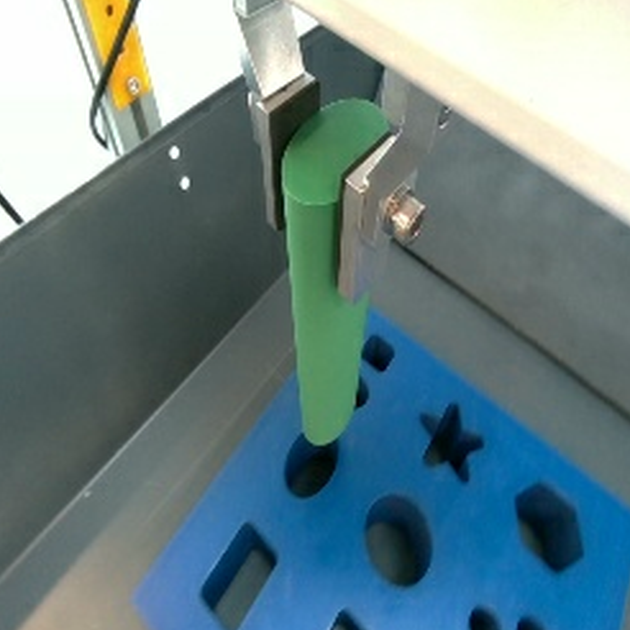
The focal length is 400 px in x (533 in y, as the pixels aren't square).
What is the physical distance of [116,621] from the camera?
0.875 feet

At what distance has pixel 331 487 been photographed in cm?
26.5

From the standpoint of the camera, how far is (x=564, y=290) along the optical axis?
364 mm

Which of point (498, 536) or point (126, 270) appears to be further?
point (126, 270)

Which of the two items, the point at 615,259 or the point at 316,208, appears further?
the point at 615,259

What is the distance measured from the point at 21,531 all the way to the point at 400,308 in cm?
34.3

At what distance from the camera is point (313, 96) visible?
0.132 m

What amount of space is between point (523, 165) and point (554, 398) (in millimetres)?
162

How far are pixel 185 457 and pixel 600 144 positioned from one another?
320 mm

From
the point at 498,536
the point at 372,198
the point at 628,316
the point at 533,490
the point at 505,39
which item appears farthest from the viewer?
the point at 628,316

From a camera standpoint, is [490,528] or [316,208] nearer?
[316,208]

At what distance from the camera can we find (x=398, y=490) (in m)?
0.265

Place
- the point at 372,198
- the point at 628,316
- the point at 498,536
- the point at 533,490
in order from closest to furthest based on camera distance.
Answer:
the point at 372,198, the point at 498,536, the point at 533,490, the point at 628,316

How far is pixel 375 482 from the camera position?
10.51 inches

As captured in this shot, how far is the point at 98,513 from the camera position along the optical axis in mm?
299

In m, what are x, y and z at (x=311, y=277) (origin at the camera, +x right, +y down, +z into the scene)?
(-0.001, -0.010, 0.141)

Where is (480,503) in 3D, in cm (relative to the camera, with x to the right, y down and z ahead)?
(10.8, 9.3, 26.2)

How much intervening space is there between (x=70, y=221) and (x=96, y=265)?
1.11 inches

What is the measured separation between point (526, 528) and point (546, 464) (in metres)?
0.049

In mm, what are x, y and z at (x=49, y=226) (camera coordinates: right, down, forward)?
(-168, -42, 248)

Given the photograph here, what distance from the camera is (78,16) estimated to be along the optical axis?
0.885 feet

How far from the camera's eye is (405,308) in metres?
0.400

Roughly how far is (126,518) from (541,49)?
1.085ft
